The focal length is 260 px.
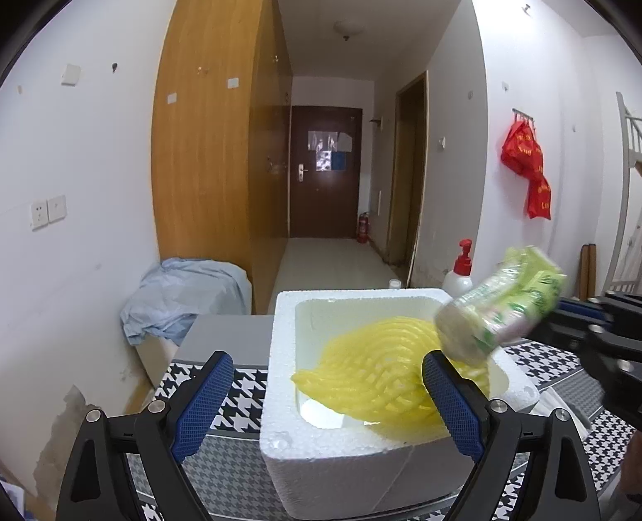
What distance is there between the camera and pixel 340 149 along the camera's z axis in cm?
353.1

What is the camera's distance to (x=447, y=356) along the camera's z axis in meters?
0.095

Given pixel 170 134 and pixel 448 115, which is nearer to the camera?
pixel 170 134

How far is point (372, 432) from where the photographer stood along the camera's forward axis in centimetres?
10.3

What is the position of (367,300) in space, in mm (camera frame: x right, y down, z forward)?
(46, 39, 245)

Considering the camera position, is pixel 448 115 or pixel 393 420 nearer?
pixel 393 420

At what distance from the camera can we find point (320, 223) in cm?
388.7

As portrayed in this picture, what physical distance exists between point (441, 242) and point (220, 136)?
1584 mm

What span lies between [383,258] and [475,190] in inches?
73.01

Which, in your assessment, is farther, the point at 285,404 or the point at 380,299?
the point at 380,299

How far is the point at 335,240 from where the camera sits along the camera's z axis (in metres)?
3.842

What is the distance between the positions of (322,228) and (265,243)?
2.145m

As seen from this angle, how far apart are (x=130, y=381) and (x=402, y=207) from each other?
2853 mm

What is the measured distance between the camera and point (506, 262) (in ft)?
0.335

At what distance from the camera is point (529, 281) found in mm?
86

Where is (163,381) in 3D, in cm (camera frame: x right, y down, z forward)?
(-24.5, 18.0, 30.5)

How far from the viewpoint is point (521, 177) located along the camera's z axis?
1143mm
